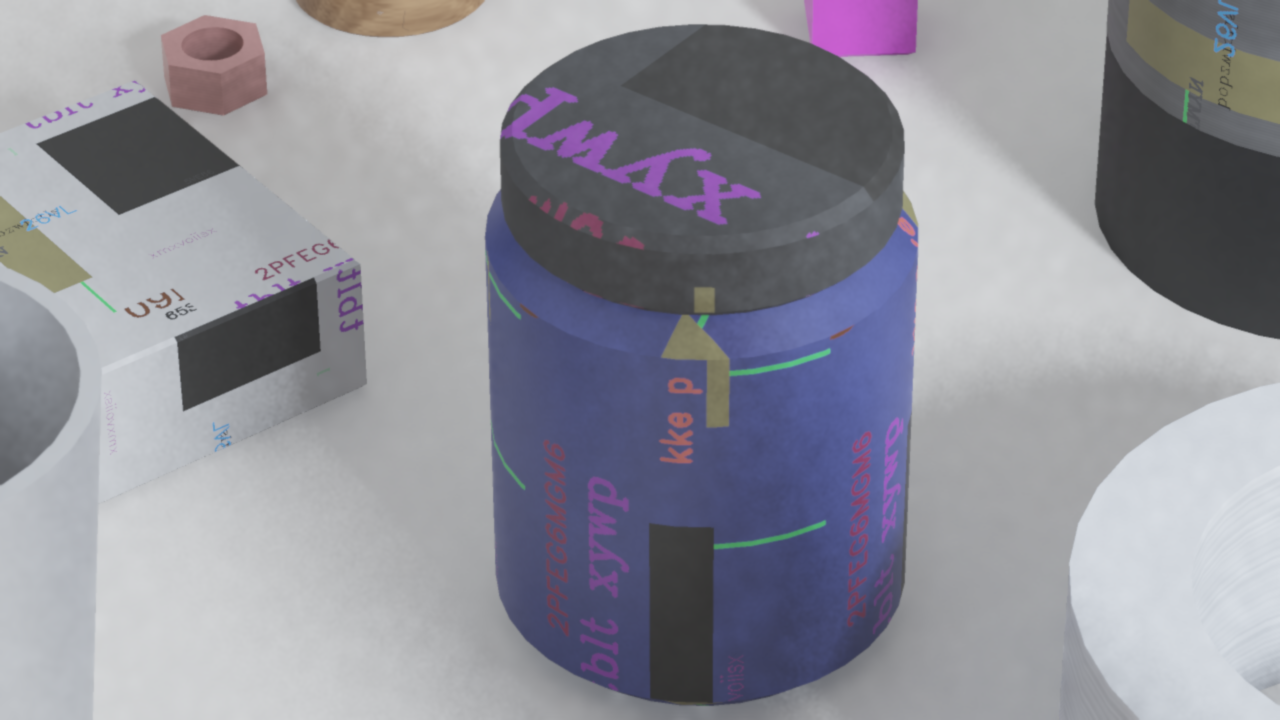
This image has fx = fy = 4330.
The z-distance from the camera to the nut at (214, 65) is 85.4 cm.
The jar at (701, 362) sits 66.6 cm from the camera.
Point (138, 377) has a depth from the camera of 75.0 cm.
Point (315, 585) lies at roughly 74.2 cm from the camera.
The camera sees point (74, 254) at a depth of 77.1 cm.
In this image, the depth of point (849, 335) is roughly 67.4 cm.
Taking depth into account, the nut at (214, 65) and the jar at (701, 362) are 21.8 cm apart.
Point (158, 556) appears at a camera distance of 74.8 cm.
